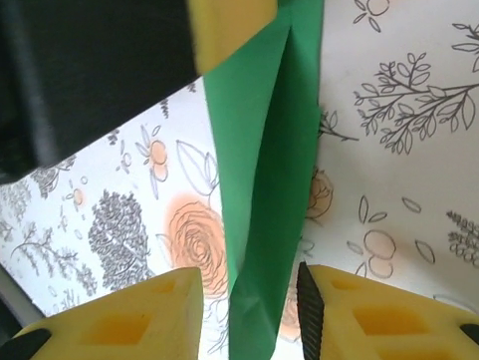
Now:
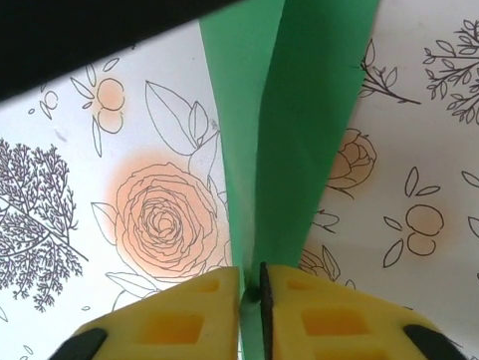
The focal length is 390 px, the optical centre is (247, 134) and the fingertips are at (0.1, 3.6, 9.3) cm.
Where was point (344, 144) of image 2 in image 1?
[307, 179]
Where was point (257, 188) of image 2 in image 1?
[249, 220]
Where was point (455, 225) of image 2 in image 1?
[405, 249]
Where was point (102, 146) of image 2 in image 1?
[157, 191]
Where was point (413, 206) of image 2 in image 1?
[368, 232]
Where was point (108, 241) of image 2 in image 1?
[168, 264]
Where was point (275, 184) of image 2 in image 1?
[261, 216]
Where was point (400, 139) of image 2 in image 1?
[348, 172]
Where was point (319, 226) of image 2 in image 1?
[300, 251]
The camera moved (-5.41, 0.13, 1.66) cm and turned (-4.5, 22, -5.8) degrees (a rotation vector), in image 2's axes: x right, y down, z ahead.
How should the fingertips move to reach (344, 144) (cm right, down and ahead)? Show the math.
Same point in image 1: (307, 179)
Lens distortion: small
Corrected for the turn = (307, 179) rotated by (4.5, -22, 5.8) degrees = (152, 147)
Parallax in x = 152 − 344 = -192 px
Pixels from centre = 152 − 247 = -95 px
Depth = (focal length × move right − pixels from centre × move ahead) ÷ parallax = (390 × (-5.41) − (-95) × 1.66) ÷ (-192) = (-2109.9 − (-157.7)) ÷ (-192) = -1952.2 ÷ (-192) = 10.2 cm
Right of the camera = (x − centre x) × depth ÷ focal length = (344 − 247) × 10.2 ÷ 390 = 2.5 cm
Down from the camera = (y − centre y) × depth ÷ focal length = (144 − 134) × 10.2 ÷ 390 = 0.3 cm
Offset = (right, down, depth) − fingertips = (2.5, 0.3, 10.2) − (0.1, 3.6, 9.3) = (2.4, -3.3, 0.9) cm
Between the fingers? no
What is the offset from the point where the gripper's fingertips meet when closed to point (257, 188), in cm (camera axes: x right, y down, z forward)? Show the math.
Same point in image 1: (249, 220)
Lens distortion: small
Corrected for the turn = (249, 220) rotated by (4.5, -22, 5.8) degrees = (85, 185)
Parallax in x = 85 − 257 = -172 px
Pixels from centre = 85 − 247 = -162 px
Depth = (focal length × move right − pixels from centre × move ahead) ÷ parallax = (390 × (-5.41) − (-162) × 1.66) ÷ (-172) = (-2109.9 − (-268.92)) ÷ (-172) = -1840.98 ÷ (-172) = 10.7 cm
Right of the camera = (x − centre x) × depth ÷ focal length = (257 − 247) × 10.7 ÷ 390 = 0.3 cm
Down from the camera = (y − centre y) × depth ÷ focal length = (188 − 134) × 10.7 ÷ 390 = 1.5 cm
Offset = (right, down, depth) − fingertips = (0.3, 1.5, 10.7) − (0.1, 3.6, 9.3) = (0.2, -2.1, 1.4) cm
Between the fingers? no
